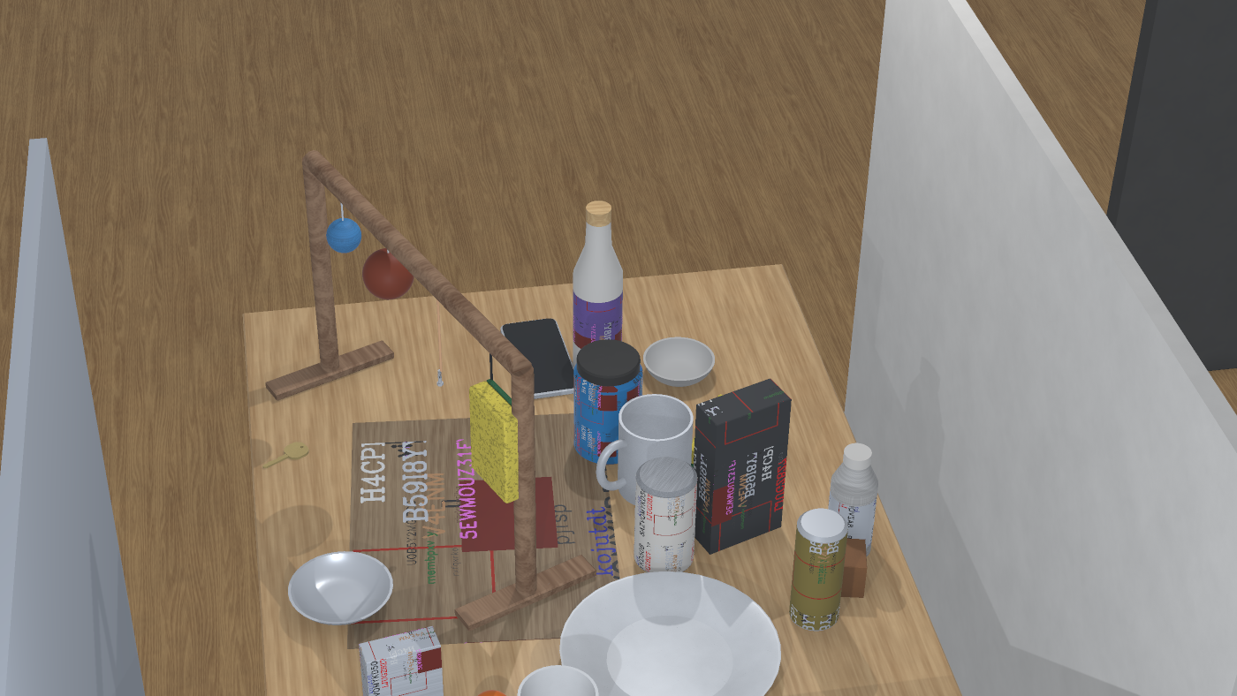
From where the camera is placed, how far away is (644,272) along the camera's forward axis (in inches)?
170.68

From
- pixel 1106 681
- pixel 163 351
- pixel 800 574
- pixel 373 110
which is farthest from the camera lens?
pixel 373 110

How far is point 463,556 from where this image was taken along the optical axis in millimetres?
2315

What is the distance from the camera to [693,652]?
2196 millimetres

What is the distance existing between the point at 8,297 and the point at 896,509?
2.205 meters

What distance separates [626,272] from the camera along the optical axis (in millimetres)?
4334

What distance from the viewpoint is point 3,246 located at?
14.362ft

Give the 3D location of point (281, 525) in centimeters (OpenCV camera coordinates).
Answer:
(-37.8, 20.0, 235.1)

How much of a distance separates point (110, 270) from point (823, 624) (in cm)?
248.5

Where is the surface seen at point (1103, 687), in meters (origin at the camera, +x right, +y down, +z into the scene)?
(0.478, 0.335, 2.067)

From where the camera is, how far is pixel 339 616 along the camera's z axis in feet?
7.323

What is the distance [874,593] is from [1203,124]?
1767 millimetres

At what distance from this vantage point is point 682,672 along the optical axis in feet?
7.129

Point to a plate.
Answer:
(671,638)

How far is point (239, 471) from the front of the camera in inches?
150.27

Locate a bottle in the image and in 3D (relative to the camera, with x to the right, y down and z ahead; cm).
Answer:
[597, 283], at (-2.5, -7.7, 248.7)

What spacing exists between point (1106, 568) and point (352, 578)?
2.628 ft

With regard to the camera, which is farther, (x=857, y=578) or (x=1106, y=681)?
(x=857, y=578)

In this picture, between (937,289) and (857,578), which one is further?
(937,289)
